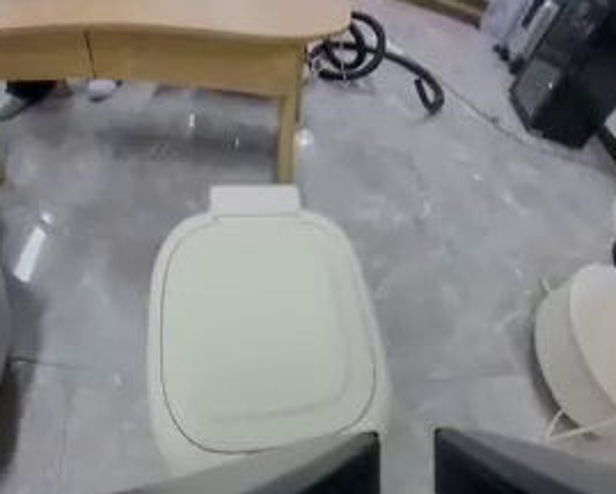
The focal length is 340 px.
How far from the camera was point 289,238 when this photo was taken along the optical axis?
1.253ft

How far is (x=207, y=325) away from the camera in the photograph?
0.30 m

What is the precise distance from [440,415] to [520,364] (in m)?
0.28

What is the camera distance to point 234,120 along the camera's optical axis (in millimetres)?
1145

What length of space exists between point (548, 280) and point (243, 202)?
0.98m

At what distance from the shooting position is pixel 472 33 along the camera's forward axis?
7.592ft

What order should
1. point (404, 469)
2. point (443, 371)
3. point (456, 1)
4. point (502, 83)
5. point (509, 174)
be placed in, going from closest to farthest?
point (404, 469), point (443, 371), point (509, 174), point (502, 83), point (456, 1)

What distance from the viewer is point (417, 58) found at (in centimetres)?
172.3

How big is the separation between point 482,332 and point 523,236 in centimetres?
45.1

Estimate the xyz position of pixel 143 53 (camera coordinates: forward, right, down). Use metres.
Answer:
(0.599, -0.316, -0.354)

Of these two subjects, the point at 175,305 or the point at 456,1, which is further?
the point at 456,1

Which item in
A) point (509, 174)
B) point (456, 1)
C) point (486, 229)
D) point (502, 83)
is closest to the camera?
point (486, 229)

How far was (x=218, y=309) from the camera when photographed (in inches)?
12.48

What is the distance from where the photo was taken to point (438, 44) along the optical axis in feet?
6.37

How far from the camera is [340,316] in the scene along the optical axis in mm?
329

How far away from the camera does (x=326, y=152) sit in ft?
3.63

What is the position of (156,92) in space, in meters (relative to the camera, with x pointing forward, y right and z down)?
(1.190, -0.550, -0.544)

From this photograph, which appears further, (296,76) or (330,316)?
(296,76)

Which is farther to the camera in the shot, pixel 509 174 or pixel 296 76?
pixel 509 174

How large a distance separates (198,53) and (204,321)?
0.52 metres

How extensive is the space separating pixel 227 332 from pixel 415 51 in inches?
79.07

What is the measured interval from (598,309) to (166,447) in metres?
0.89

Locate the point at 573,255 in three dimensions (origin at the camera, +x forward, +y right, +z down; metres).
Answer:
(1.004, 0.948, 0.016)
